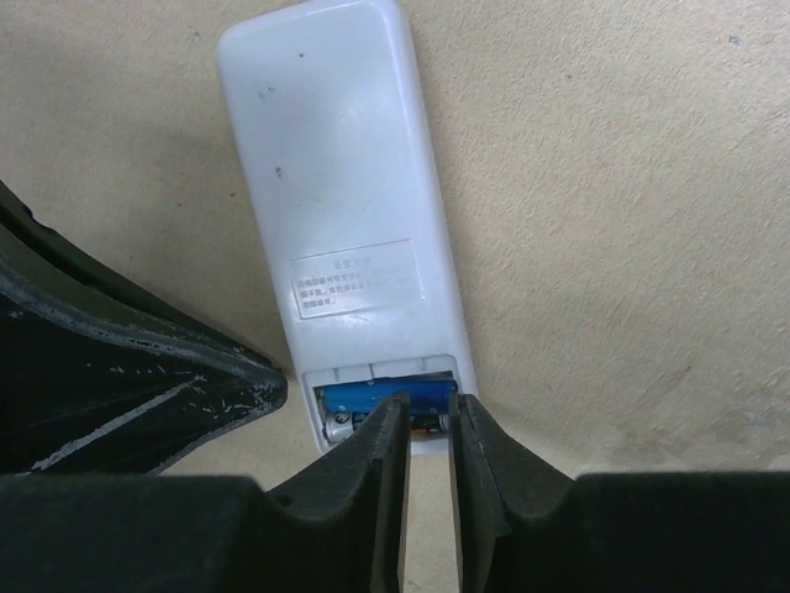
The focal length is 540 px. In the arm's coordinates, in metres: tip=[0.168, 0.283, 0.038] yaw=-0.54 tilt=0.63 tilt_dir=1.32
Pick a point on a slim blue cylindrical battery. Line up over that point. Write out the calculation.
Slim blue cylindrical battery: pixel (351, 398)
Going straight down, the gripper lands at: (437, 385)
Offset right in the image ≈ -0.027 m
Offset up in the image ≈ -0.007 m
Image right, in the arm's axes = (cos(yaw), sin(yaw)) = (cos(-0.54), sin(-0.54)) = (0.858, -0.514)
Image up, in the arm's axes = (-sin(yaw), cos(yaw)) = (0.514, 0.858)
Move = offset right × image right + offset up × image up = -0.027 × (0.858, -0.514) + (-0.007) × (0.514, 0.858) = (-0.027, 0.008) m
New position = tip + move = (0.168, 0.283) + (-0.027, 0.008) = (0.141, 0.291) m
Distance to move = √((-0.027)² + 0.008²) = 0.028 m
Lined up before moving (within 0.02 m)? 0.028 ≥ 0.02, so no
